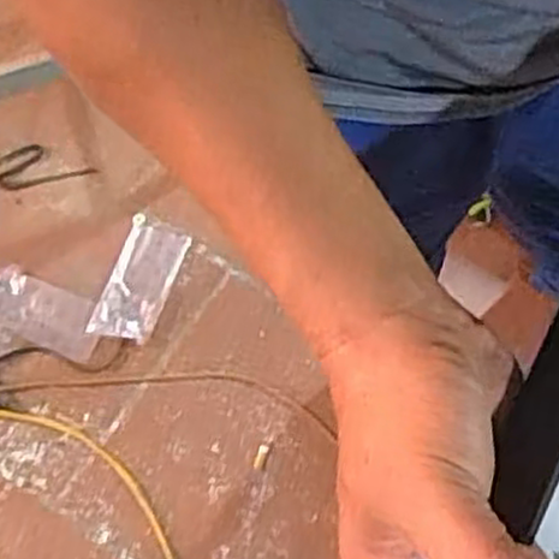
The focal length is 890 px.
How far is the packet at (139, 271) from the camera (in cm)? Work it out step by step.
Opposite edges: (166, 223), (113, 340)
True size ≈ 18.8 cm
Apparent size = √((166 − 113)² + (340 − 223)²) = 128 px
Depth = focal length × true size ÷ apparent size = 890 × 18.8 ÷ 128 = 130.7 cm
